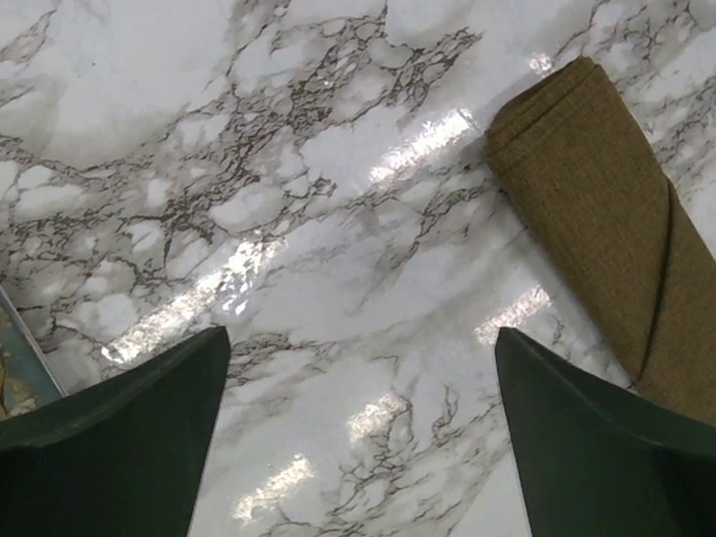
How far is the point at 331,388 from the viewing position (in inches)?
11.50

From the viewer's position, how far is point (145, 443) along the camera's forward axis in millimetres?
98

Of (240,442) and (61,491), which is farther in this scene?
(240,442)

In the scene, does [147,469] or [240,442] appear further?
[240,442]

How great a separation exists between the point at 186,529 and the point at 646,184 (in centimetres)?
28.3

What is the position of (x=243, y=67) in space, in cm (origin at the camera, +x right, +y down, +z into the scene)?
(-6.2, -10.9, 28.5)

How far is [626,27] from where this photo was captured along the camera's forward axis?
307 mm

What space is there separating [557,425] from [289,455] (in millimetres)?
223

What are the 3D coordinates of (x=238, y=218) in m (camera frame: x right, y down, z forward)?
(-0.065, -0.027, 0.285)

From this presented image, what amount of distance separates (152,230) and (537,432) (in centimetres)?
23.5

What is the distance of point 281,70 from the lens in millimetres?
287

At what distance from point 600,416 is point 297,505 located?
0.248 m

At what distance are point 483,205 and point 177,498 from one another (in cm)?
23.5

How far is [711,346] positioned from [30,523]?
1.094 ft

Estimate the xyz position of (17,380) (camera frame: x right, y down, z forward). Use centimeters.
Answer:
(-17.5, 5.8, 27.1)

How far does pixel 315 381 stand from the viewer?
0.291 meters

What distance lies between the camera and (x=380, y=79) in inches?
11.50

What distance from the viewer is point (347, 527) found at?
0.966 feet

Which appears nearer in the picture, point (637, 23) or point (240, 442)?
point (240, 442)

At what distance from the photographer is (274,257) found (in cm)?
28.8

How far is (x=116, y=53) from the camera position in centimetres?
27.8

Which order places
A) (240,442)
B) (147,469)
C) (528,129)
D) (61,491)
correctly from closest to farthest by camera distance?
(61,491), (147,469), (528,129), (240,442)

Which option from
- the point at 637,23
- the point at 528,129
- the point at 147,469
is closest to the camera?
the point at 147,469
